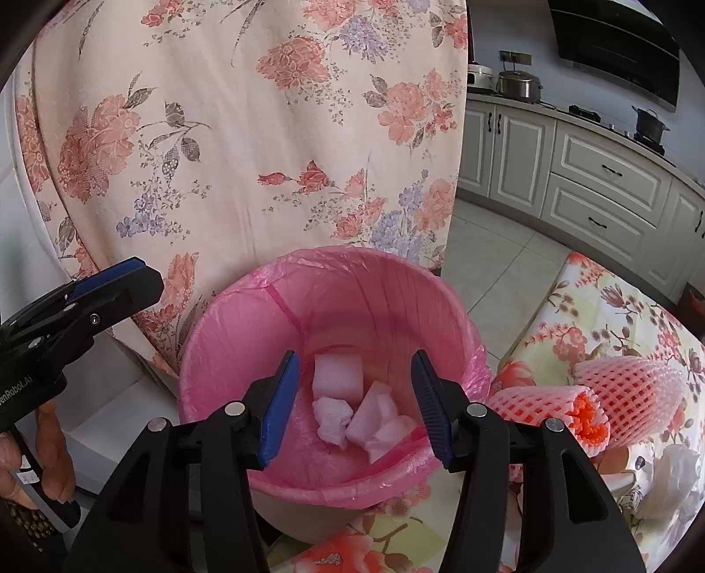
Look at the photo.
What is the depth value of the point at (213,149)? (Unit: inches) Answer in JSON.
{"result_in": 9.3}
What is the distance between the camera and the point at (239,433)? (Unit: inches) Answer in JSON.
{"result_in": 2.7}
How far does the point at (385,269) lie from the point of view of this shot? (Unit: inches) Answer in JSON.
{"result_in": 10.7}
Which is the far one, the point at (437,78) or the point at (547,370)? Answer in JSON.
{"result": "point at (437,78)"}
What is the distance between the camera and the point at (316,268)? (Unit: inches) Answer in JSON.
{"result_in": 11.5}
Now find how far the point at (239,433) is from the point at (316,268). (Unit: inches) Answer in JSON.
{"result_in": 9.2}
